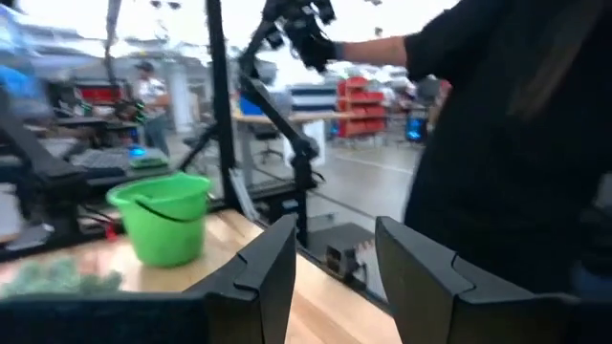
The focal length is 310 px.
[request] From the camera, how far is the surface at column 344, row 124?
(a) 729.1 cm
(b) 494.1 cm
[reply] b
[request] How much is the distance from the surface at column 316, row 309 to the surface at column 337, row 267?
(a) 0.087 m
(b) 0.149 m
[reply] a
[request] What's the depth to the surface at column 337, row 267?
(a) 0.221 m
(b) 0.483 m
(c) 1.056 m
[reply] b
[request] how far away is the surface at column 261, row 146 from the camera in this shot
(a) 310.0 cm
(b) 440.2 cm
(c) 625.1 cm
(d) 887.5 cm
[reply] b
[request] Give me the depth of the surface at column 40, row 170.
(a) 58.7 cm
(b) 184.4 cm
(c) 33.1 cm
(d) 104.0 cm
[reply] a
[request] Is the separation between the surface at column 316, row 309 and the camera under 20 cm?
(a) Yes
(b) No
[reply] b
